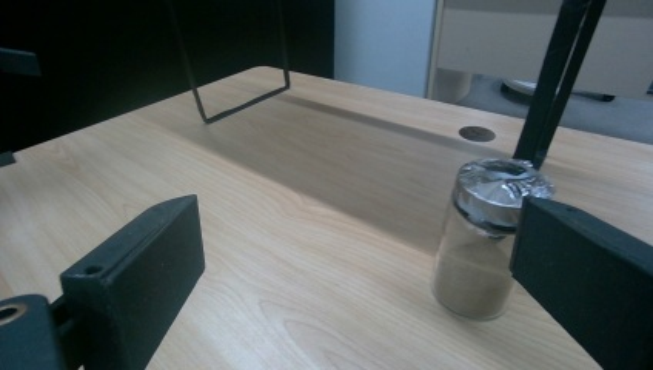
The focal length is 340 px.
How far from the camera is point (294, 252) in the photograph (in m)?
0.355

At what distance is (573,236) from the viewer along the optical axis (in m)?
0.076

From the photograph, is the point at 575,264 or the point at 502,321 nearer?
the point at 575,264

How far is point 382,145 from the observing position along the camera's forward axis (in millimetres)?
529

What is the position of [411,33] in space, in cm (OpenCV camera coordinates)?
(43.1, -76.7, 168.3)

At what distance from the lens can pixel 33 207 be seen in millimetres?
455

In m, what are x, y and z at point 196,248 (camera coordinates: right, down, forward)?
(-0.036, 0.017, 0.092)

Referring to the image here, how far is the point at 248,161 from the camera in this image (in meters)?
0.521

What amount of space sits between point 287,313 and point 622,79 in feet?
5.116

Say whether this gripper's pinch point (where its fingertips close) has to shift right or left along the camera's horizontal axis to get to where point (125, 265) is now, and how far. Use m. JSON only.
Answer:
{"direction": "left", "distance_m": 0.047}

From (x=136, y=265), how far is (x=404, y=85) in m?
1.948

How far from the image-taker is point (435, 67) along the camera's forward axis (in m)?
1.717

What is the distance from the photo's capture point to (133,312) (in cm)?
6.5

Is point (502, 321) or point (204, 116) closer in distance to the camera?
point (502, 321)

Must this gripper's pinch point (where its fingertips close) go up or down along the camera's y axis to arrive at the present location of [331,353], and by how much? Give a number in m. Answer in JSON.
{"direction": "down", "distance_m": 0.125}

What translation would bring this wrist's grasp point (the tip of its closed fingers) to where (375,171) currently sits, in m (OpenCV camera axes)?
(0.059, -0.026, 0.358)

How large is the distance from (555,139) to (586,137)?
4.6 centimetres

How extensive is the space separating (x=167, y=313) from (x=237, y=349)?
22.1 centimetres

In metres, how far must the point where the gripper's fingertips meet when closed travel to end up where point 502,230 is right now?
0.156

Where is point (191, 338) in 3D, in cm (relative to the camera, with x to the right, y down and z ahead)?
(-11.3, 12.8, 28.1)

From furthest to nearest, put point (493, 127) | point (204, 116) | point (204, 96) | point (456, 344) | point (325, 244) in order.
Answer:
1. point (204, 96)
2. point (204, 116)
3. point (493, 127)
4. point (325, 244)
5. point (456, 344)

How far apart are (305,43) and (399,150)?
4.336 ft

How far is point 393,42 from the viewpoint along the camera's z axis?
177.1 centimetres

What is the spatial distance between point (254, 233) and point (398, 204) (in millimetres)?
174

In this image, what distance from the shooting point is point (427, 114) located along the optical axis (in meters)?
0.615

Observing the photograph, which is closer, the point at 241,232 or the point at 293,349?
the point at 293,349

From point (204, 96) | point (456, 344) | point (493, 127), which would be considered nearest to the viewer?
point (456, 344)
